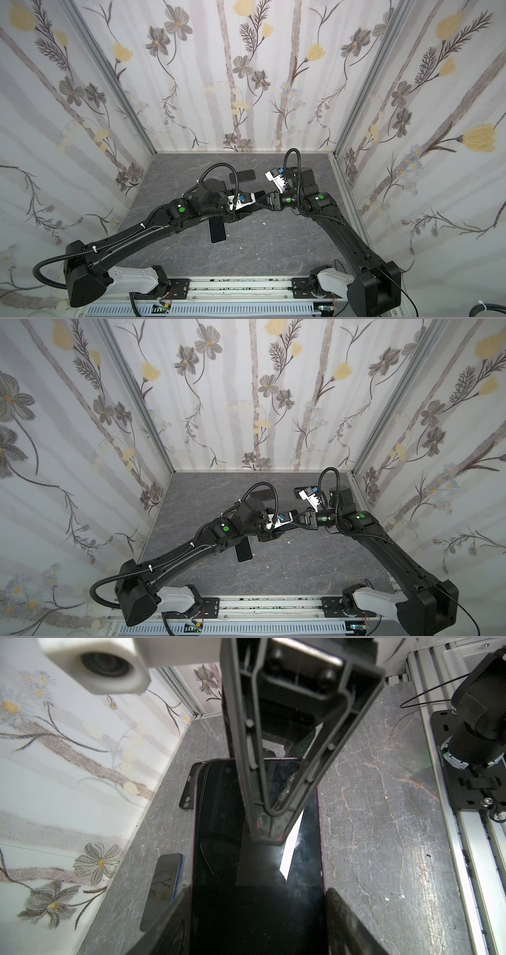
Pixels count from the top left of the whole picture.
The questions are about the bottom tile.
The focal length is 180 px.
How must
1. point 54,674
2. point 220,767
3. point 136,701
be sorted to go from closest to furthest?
point 220,767
point 54,674
point 136,701

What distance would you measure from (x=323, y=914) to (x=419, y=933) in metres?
0.27

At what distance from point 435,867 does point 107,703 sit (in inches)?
32.00

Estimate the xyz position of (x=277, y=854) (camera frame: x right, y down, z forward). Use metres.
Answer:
(0.010, 0.028, 0.089)

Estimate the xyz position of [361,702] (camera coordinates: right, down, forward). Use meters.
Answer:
(0.040, -0.033, 0.069)

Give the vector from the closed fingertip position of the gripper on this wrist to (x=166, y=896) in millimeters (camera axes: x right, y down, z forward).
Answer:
(-204, 159, 294)

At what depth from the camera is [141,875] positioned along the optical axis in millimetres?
448

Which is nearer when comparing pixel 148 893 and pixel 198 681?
pixel 148 893

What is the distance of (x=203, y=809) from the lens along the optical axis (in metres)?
0.10

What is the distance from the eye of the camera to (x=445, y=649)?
427 mm

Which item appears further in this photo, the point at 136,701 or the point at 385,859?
the point at 136,701

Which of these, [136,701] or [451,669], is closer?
[451,669]

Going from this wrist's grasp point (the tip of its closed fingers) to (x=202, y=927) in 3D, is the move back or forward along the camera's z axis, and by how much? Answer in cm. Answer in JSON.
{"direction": "back", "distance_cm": 2.8}

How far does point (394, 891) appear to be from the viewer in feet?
0.87

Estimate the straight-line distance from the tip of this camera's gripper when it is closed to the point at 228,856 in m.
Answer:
0.03

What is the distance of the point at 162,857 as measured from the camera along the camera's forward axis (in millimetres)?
441

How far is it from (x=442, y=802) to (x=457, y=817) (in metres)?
0.03

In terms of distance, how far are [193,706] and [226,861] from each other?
2.625 ft

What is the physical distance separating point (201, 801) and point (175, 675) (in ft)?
2.44

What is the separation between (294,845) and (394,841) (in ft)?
0.97

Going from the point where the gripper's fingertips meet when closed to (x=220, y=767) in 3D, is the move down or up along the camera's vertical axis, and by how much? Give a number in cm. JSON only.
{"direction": "up", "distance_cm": 6.5}

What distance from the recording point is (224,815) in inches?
3.74

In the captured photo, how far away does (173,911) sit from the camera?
71mm

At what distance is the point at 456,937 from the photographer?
0.23m

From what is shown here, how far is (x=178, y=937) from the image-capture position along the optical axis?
0.235 ft

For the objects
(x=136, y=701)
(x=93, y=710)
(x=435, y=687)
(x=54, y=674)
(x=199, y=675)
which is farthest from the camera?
(x=199, y=675)

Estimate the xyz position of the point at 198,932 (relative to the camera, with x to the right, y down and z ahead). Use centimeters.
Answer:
(-2.2, 4.6, 6.4)
